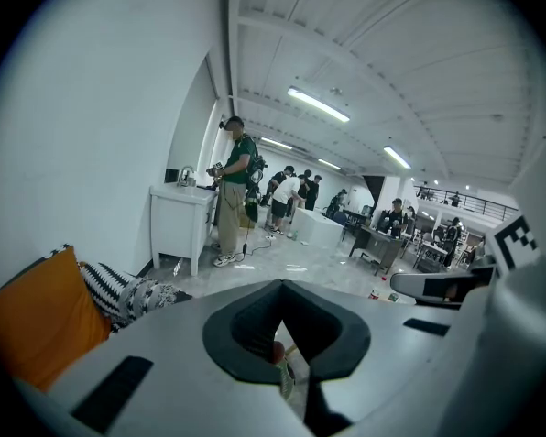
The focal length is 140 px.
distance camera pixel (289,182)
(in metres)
2.99
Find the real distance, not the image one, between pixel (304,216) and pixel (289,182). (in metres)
0.91
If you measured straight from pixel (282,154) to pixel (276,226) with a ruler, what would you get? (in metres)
3.06
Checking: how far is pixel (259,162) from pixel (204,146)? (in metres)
2.05
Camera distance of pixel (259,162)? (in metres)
1.40
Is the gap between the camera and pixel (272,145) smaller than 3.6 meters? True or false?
False
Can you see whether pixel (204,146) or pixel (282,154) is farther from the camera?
pixel (282,154)
